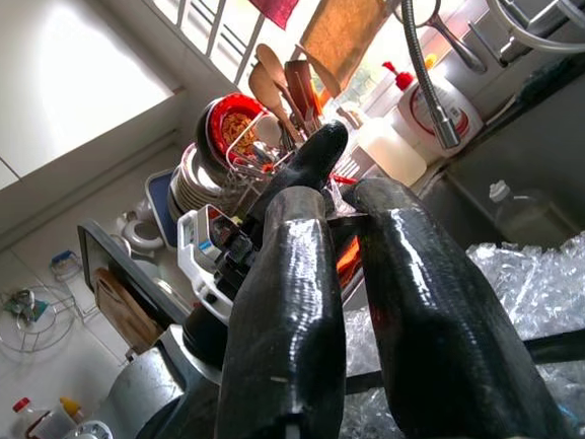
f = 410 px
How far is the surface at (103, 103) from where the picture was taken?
39.2 in
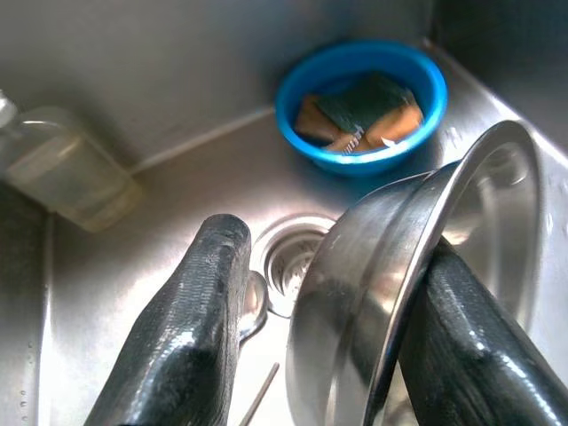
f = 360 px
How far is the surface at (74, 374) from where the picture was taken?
12.2 in
